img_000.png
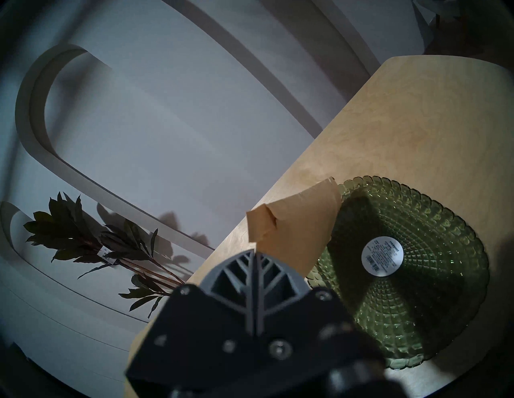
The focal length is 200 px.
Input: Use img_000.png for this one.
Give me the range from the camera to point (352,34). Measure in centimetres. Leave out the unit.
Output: 125
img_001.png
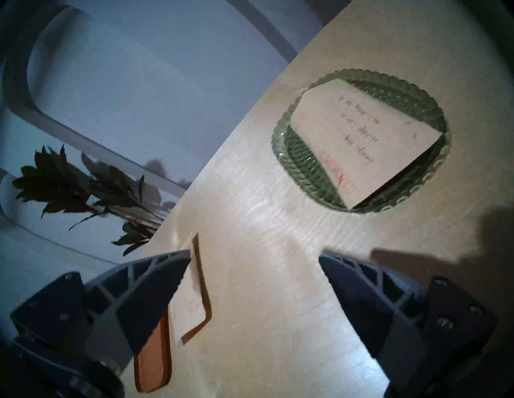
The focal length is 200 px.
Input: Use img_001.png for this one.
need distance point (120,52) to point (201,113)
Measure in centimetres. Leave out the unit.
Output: 69
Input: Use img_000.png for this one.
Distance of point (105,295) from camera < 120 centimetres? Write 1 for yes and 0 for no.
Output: 0
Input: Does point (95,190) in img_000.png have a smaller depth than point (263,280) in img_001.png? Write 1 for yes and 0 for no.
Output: 0
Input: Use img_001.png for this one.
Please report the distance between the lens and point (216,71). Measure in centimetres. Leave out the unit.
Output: 119
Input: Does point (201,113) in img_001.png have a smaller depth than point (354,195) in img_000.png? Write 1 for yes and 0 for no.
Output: 0
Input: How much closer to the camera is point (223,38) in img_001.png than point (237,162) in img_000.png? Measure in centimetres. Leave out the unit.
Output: 49
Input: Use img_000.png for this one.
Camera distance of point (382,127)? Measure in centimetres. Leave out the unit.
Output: 29
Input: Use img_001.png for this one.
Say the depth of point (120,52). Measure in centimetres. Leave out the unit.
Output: 106
